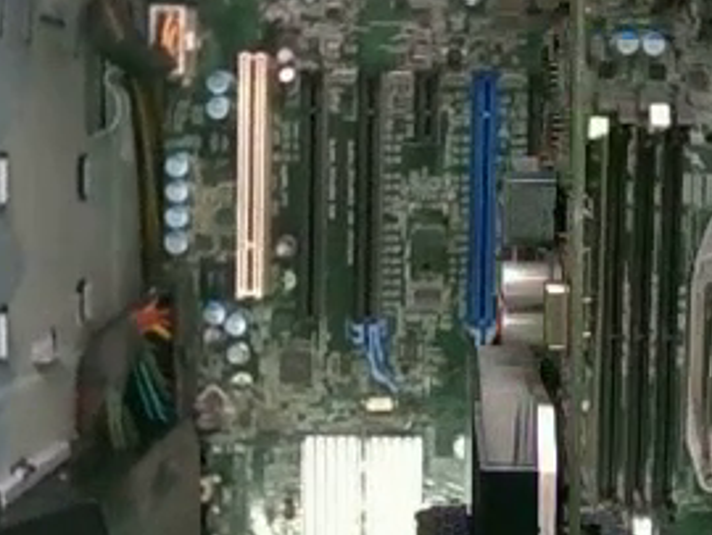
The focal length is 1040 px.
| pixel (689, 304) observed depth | 37.1 centimetres. |
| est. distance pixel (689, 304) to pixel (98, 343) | 20.5 centimetres. |
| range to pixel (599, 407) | 37.6 centimetres. |
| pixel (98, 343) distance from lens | 32.7 centimetres. |
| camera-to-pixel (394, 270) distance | 37.9 centimetres. |
